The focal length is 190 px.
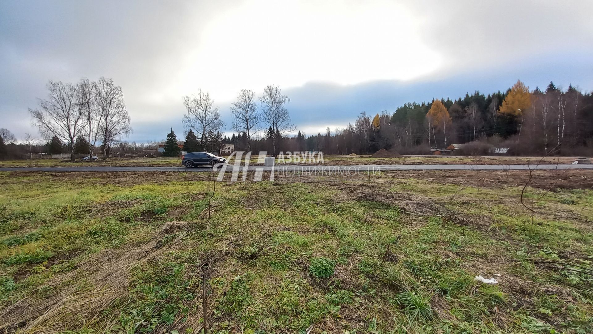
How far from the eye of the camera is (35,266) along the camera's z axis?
275cm

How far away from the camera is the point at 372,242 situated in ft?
10.6

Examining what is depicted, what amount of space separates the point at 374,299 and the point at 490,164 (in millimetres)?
22055

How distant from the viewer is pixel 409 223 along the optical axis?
4.10 meters

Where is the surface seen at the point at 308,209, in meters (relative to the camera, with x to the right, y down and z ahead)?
(0.31, 1.11, 5.05)

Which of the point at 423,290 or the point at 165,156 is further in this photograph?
the point at 165,156

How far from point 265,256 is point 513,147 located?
47.3m

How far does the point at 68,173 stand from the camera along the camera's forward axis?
1486 centimetres

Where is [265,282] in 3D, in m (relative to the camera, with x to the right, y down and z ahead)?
(-0.37, 1.38, 2.32)

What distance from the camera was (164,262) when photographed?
8.94 feet

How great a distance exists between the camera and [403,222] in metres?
4.14

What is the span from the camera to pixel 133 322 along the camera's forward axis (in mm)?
1794

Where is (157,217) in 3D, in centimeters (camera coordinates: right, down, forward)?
(-331, 122, 463)

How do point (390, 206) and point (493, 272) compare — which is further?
point (390, 206)

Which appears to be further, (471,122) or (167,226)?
(471,122)

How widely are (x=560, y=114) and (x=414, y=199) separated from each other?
4181cm

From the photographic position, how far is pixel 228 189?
783cm

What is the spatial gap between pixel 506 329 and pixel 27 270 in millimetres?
5641

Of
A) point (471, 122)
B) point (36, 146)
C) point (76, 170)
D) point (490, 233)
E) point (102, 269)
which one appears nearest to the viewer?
point (102, 269)

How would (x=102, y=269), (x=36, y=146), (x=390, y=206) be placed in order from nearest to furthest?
(x=102, y=269)
(x=390, y=206)
(x=36, y=146)

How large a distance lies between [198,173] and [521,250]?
47.9ft

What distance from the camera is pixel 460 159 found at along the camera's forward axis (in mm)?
24000

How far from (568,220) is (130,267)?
8.06m
